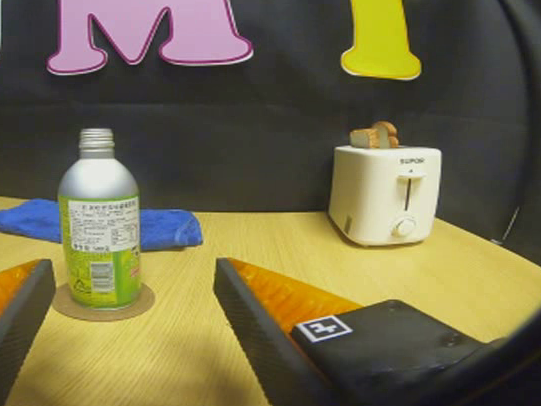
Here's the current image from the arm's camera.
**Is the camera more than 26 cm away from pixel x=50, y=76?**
yes

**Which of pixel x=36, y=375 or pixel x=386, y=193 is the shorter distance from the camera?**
Closer: pixel x=36, y=375

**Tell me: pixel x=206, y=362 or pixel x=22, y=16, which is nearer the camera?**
pixel x=206, y=362

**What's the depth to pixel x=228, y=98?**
About 45.5 cm from the camera.

